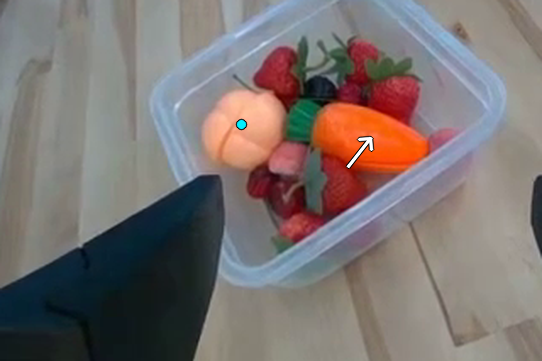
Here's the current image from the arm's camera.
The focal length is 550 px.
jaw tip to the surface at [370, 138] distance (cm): 21
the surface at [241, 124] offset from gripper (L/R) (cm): left: 7
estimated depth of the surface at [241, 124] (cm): 34
